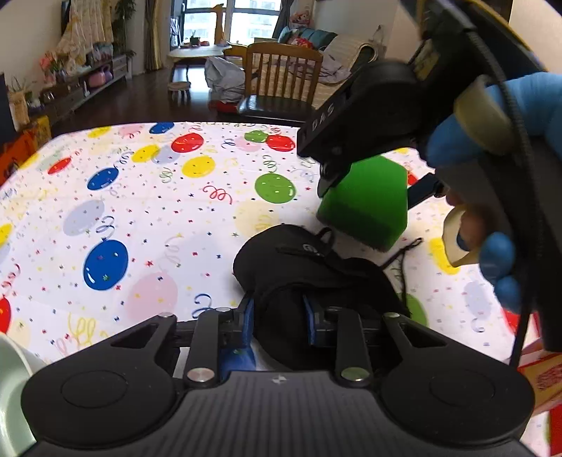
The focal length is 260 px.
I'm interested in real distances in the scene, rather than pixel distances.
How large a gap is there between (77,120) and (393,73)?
3173 mm

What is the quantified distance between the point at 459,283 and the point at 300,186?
7.82 inches

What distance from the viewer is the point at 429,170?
1.207 ft

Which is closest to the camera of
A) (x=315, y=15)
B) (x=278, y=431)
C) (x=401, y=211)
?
(x=278, y=431)

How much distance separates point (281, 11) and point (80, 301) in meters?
4.808

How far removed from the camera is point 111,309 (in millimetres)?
156

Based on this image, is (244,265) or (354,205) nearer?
(244,265)

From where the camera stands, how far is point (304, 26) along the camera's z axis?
3.182m

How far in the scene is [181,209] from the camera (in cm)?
23.6

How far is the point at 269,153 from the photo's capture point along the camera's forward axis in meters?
0.324

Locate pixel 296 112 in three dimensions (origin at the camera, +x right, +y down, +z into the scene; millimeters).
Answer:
(99, -656, 1319)

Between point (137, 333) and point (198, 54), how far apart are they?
3167 millimetres

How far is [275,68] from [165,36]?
11.472 feet

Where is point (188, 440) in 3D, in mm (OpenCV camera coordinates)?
(-18, 40, 37)

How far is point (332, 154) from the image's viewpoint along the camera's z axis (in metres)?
0.154

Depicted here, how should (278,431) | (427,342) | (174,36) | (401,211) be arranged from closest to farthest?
1. (278,431)
2. (427,342)
3. (401,211)
4. (174,36)

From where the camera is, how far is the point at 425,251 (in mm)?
238

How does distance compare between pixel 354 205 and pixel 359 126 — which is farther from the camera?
pixel 354 205

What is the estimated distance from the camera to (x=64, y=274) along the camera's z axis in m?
0.165

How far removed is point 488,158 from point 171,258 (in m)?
0.208

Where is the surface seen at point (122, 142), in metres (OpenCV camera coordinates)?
(-0.224, -0.131, 0.313)

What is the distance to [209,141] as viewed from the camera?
12.98 inches

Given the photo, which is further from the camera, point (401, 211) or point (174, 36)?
point (174, 36)
